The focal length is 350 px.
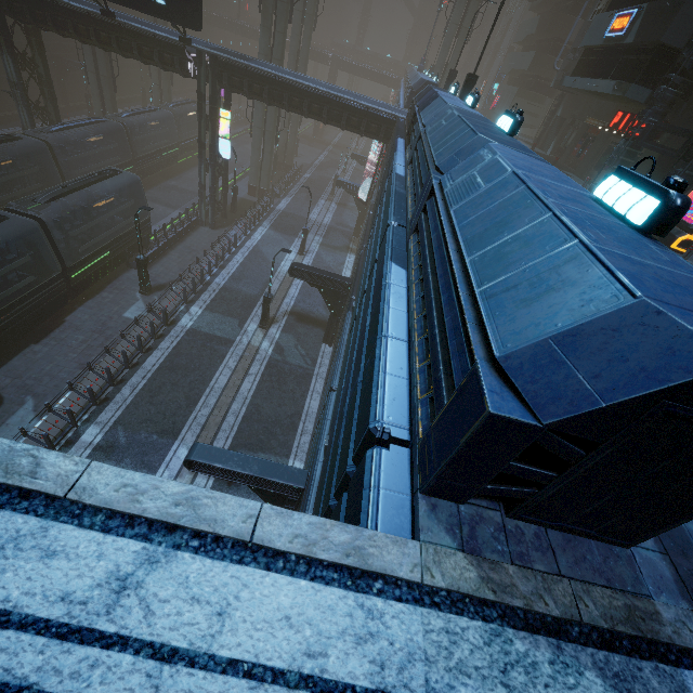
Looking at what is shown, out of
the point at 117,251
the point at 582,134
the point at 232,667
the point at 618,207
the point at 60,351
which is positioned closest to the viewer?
the point at 232,667

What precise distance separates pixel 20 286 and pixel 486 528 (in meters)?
21.6

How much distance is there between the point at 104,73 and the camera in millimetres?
31672

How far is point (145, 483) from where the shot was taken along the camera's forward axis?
8.09 ft

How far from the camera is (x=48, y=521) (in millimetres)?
2207

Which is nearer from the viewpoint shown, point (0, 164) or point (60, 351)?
point (60, 351)

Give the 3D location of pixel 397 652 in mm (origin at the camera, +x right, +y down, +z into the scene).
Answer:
(320, 1904, 2156)

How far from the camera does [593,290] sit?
239cm

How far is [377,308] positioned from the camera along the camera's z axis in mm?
5781

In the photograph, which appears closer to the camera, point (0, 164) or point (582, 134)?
point (0, 164)

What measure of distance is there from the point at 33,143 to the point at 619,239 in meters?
33.0

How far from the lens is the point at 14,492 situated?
7.43 feet

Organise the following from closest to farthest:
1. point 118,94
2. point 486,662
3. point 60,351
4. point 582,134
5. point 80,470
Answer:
point 486,662 < point 80,470 < point 60,351 < point 582,134 < point 118,94

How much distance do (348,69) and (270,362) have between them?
68947 mm

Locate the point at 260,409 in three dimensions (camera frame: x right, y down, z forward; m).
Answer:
(-4.38, 3.22, 17.64)

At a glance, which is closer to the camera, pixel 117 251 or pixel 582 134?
pixel 117 251

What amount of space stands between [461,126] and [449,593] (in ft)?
29.6

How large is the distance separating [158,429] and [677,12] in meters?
28.3

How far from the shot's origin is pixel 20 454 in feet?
7.86

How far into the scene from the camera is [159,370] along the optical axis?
58.3 feet

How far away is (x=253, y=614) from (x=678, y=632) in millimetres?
3225

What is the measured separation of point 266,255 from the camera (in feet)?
95.0

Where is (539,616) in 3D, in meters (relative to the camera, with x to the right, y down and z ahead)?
(1.42, 1.98, 2.54)
